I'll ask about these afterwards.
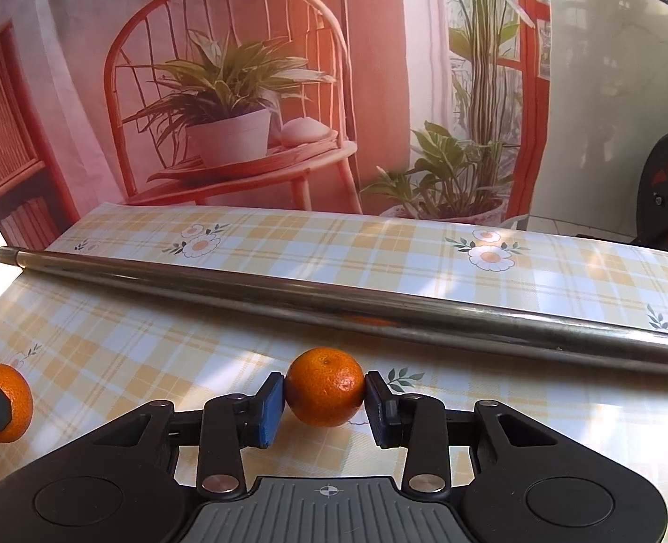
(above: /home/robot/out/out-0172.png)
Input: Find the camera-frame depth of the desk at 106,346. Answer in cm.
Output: 23.1 cm
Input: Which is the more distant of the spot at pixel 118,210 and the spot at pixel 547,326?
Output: The spot at pixel 118,210
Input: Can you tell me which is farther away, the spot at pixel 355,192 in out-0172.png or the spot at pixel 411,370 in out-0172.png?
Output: The spot at pixel 355,192 in out-0172.png
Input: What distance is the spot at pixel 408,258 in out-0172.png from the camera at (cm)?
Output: 27.9 cm
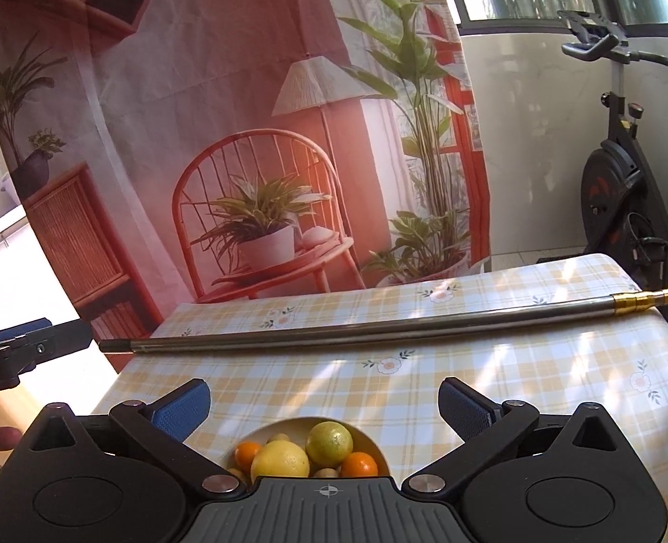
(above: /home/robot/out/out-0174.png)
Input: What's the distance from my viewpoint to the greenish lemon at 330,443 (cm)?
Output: 30.5 cm
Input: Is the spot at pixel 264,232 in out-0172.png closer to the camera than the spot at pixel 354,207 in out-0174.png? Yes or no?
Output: Yes
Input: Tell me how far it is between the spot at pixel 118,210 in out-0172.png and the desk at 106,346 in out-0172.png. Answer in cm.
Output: 31.7 cm
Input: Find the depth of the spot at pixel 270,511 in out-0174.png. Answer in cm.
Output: 4.8 cm
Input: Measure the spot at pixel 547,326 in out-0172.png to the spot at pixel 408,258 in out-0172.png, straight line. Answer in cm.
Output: 13.1 cm
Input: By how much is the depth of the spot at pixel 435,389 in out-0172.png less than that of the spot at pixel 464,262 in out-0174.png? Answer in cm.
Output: 90.6 cm
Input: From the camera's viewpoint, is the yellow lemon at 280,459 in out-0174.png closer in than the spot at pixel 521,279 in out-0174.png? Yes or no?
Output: Yes
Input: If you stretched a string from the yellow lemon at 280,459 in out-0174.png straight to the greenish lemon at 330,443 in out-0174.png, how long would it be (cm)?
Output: 5.1 cm
